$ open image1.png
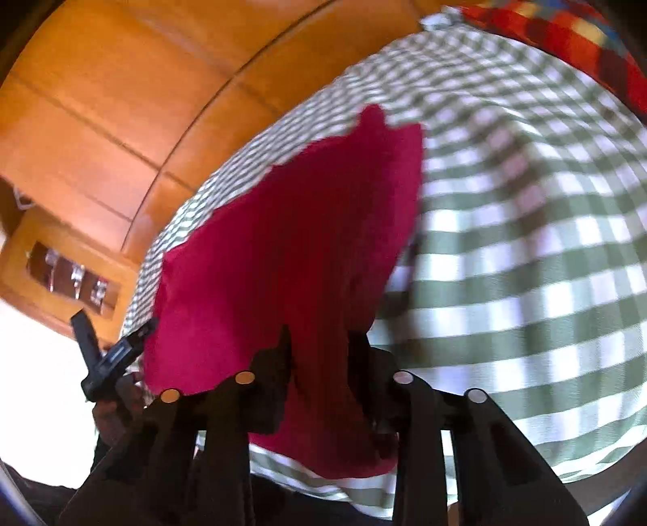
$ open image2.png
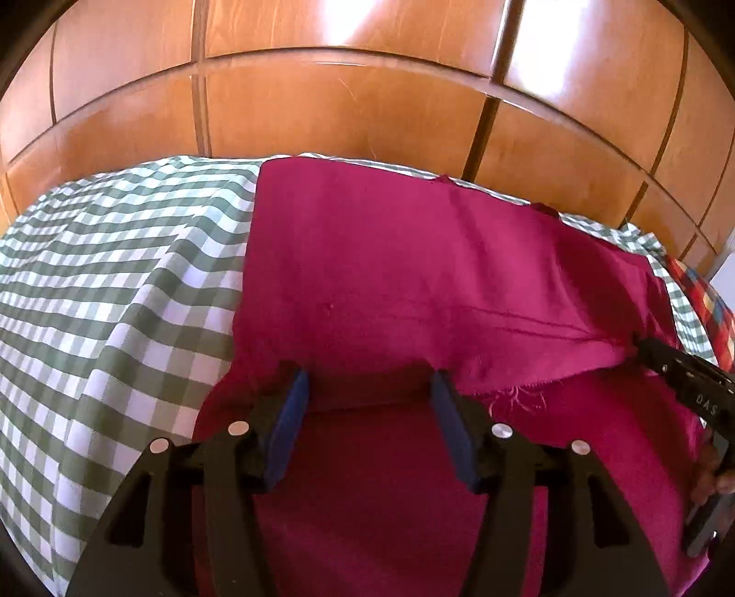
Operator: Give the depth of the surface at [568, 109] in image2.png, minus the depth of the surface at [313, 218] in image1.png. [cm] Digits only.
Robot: 8
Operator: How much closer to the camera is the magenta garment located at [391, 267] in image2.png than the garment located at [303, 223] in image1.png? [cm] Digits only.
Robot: 3
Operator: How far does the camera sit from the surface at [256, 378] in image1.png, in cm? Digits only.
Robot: 8
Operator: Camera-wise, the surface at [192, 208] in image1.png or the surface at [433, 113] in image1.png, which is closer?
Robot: surface at [433, 113] in image1.png
